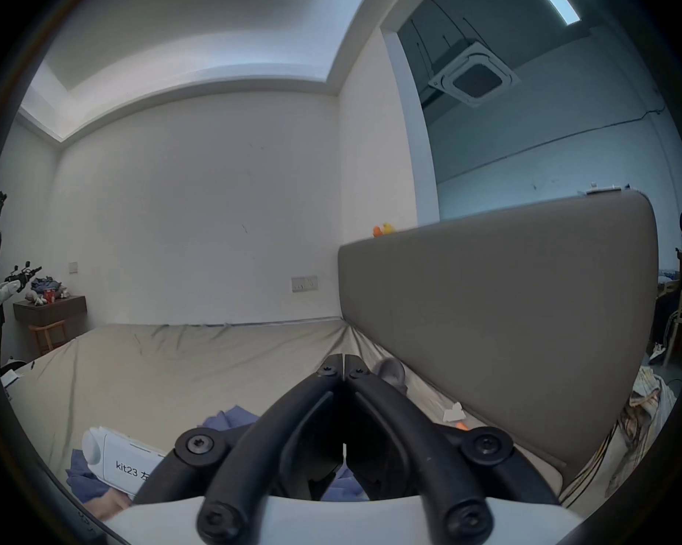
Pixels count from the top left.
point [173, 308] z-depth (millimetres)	1138
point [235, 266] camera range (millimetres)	1270
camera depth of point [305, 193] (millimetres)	1371
